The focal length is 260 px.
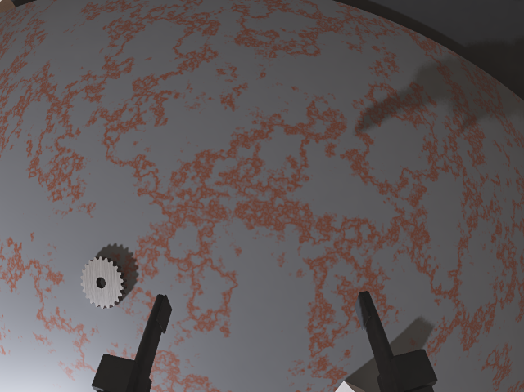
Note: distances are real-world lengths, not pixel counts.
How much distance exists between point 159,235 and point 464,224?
0.972ft

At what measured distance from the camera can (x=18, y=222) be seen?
7.04 inches

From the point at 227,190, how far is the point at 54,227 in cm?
16.8

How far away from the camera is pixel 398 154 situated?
8.92 inches

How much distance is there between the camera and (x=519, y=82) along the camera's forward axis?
342 millimetres

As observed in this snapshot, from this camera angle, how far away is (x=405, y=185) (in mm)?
219

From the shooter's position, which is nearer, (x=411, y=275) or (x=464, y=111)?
(x=411, y=275)

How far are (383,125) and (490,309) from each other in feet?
0.817

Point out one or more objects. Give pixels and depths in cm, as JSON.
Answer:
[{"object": "gear", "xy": [110, 278], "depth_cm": 17.2}]

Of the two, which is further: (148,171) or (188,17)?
(188,17)

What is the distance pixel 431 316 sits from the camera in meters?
0.189

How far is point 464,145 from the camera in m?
0.241

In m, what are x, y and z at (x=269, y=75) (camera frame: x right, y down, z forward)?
(0.008, -0.118, 0.236)

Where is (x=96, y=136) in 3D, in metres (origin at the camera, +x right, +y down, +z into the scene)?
(-0.158, -0.057, 0.207)

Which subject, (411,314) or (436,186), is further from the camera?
(436,186)

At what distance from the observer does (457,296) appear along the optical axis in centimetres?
19.5

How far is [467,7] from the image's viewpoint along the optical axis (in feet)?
0.878

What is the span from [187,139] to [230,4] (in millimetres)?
204
